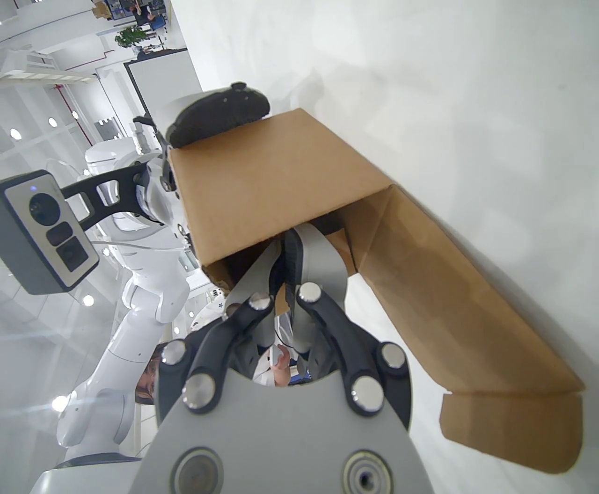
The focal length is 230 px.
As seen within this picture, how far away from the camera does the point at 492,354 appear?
75 millimetres

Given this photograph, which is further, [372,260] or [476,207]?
[372,260]

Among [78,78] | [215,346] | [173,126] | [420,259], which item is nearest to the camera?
[215,346]

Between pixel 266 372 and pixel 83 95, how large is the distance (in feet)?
22.01

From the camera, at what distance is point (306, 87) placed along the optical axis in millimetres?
115

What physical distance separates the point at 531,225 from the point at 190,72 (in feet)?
4.82

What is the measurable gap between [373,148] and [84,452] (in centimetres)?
64.1

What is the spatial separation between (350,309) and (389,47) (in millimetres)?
196

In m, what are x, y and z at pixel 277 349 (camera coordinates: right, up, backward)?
(-0.069, -0.444, -0.836)

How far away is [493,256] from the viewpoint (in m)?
0.06

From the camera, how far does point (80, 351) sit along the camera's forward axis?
3502mm

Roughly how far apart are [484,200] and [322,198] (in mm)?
53

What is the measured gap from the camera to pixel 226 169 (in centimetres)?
10.8

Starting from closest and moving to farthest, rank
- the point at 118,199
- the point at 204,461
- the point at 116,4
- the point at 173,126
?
the point at 204,461 < the point at 173,126 < the point at 118,199 < the point at 116,4

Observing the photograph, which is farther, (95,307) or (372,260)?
(95,307)

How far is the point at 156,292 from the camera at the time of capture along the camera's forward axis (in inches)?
16.26

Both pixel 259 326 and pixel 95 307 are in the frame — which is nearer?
pixel 259 326

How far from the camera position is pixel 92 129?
15.828 feet

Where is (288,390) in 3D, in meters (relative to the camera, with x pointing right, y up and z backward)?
(-0.002, -0.042, -0.057)

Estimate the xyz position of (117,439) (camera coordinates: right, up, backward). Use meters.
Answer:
(-0.351, -0.409, -0.385)

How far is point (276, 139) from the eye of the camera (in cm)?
11.8

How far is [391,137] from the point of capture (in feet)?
0.26

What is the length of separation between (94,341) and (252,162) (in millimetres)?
5535
